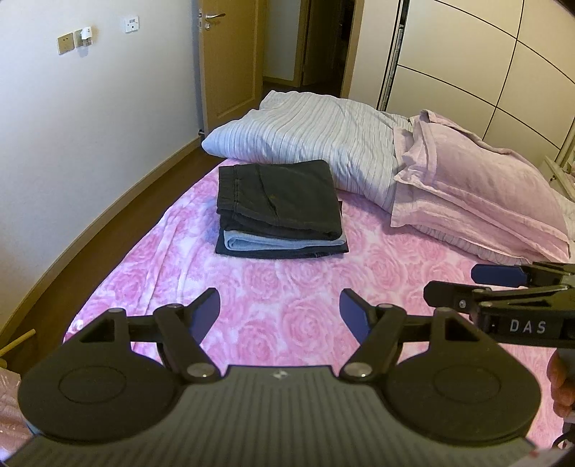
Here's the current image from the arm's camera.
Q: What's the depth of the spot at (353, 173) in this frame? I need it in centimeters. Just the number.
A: 76.9
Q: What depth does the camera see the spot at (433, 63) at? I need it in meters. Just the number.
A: 1.436
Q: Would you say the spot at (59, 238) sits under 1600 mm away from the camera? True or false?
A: True
